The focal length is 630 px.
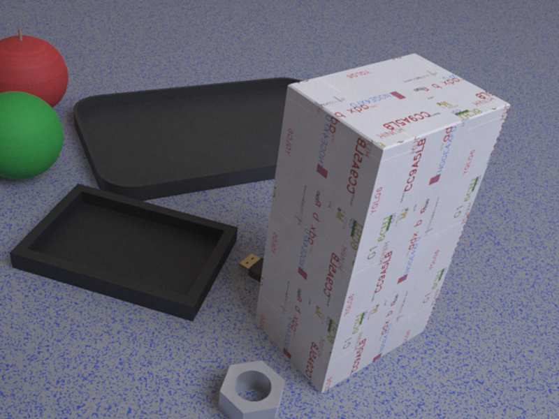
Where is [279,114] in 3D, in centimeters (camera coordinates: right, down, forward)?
(0.0, -9.3, 62.3)

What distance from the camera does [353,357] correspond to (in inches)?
14.57

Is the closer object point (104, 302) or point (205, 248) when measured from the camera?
point (104, 302)

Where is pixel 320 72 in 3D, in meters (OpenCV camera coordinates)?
(0.046, -0.155, 0.718)

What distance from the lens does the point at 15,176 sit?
1.560ft

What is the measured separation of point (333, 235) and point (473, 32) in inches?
26.35

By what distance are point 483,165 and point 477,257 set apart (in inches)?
6.59

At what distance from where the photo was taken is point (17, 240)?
0.44 metres

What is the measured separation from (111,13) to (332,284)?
0.58m

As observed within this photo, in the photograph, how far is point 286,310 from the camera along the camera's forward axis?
372 millimetres

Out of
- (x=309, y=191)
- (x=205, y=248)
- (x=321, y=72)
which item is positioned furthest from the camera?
(x=321, y=72)

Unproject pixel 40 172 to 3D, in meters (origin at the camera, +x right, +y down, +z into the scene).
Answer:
(-0.182, -0.029, 0.485)

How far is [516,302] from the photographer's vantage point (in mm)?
452

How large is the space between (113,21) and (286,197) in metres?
0.52

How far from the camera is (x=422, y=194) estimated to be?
0.31m

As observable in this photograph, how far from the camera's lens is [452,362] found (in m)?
0.40

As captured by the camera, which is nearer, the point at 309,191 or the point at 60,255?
the point at 309,191

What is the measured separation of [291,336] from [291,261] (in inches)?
2.06

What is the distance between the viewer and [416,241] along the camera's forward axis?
0.34 m

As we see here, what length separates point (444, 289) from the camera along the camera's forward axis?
1.491 feet

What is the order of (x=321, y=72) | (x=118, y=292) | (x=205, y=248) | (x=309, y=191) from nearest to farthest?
(x=309, y=191)
(x=118, y=292)
(x=205, y=248)
(x=321, y=72)
